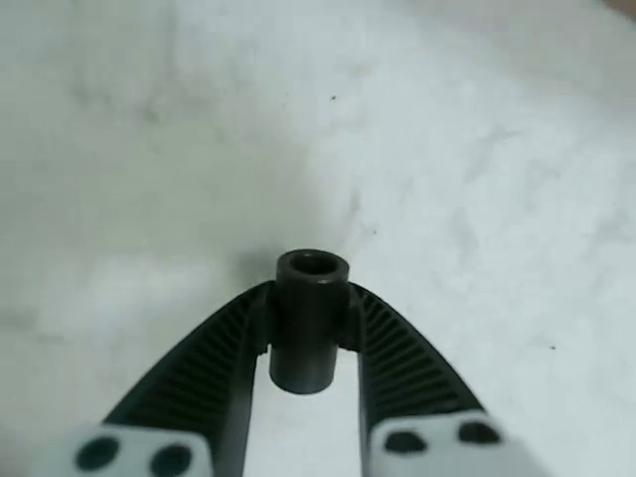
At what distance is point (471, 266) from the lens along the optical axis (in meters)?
0.148

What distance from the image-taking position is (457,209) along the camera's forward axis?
0.470 ft

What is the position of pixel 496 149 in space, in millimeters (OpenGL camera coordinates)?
(52, 28, -139)

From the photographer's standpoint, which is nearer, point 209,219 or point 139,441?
point 139,441

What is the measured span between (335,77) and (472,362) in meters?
0.106

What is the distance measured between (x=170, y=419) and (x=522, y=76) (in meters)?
0.129

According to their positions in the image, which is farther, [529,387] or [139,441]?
[529,387]

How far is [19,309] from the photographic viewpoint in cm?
14.5

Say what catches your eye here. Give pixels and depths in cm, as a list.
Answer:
- sleeve [309, 327]: 12.2 cm

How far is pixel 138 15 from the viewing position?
0.125 m

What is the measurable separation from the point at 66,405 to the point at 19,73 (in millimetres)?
108

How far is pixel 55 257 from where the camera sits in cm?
14.2

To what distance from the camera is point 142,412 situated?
8.4 centimetres

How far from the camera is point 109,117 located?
13.2 cm

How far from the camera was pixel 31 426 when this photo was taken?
6.13 inches

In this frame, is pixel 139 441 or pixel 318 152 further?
pixel 318 152

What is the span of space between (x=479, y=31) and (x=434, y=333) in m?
0.096

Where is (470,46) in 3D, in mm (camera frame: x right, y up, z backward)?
(41, 56, -130)
